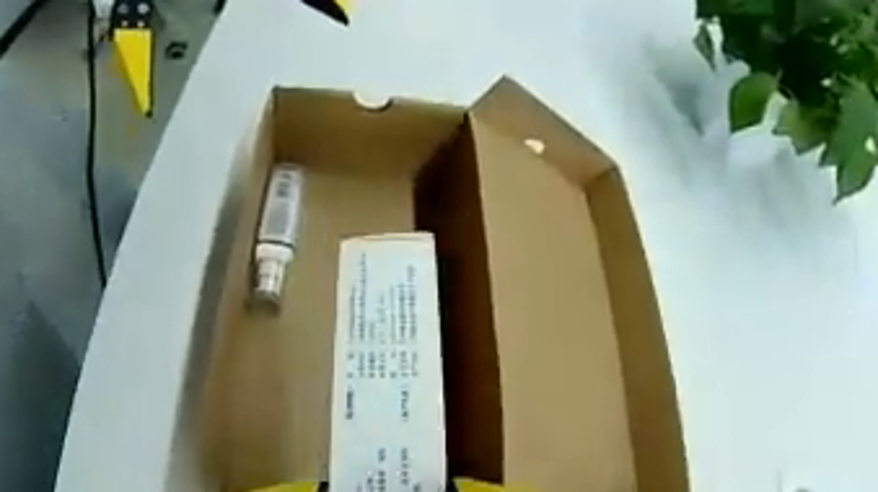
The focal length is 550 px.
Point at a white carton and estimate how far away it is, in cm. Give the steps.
Position in the image: (392, 457)
Endpoints: (330, 461), (447, 459)
Size in the image = sqrt((447 - 330)^2 + (461 - 459)^2) = 117 px
Real size: about 2.6 cm
Distance from the camera = focal length * real size / size in the image = 550 * 2.6 / 117 = 12.2 cm
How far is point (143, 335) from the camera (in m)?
0.359
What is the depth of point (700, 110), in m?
0.611
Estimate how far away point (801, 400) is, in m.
0.404
